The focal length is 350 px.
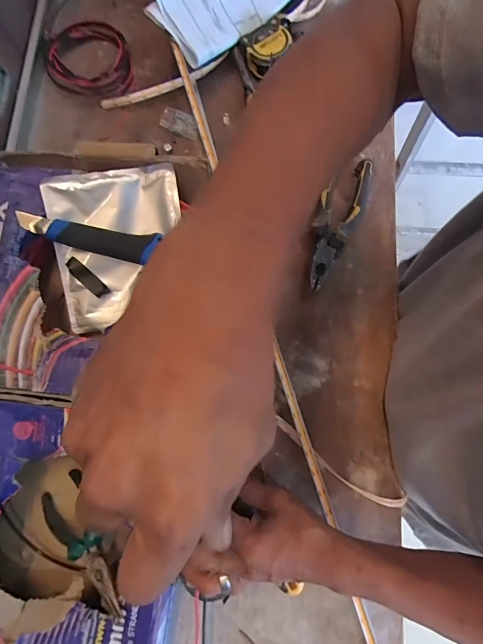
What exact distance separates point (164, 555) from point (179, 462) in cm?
3.7

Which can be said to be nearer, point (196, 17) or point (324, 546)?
point (324, 546)

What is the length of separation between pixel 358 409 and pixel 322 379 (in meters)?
0.056

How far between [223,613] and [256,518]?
0.159 meters

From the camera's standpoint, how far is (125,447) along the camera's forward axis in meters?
0.128

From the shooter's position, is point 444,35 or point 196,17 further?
point 196,17

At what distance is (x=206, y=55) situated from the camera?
46.8cm

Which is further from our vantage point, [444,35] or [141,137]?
[141,137]

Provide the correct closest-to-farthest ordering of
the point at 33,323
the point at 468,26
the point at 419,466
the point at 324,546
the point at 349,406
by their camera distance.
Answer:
the point at 468,26
the point at 324,546
the point at 419,466
the point at 33,323
the point at 349,406

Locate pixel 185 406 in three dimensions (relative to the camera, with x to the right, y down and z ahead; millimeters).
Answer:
(-21, 31, 128)

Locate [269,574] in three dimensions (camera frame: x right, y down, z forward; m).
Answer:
(0.024, 0.224, 0.309)

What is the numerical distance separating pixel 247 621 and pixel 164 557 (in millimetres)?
356

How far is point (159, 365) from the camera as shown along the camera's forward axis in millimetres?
130

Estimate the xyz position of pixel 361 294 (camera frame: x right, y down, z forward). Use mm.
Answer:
(157, -36, 456)

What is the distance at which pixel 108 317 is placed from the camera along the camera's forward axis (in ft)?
1.413

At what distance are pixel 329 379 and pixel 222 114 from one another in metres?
0.409

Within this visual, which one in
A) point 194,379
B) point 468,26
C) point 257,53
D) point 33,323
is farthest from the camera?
point 257,53

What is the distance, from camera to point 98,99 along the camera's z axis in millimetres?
513

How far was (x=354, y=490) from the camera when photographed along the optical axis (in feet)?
1.340

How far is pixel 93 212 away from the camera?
1.369 feet

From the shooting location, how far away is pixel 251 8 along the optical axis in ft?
1.674

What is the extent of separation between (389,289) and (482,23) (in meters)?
0.312

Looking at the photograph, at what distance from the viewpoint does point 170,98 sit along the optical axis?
51.2cm
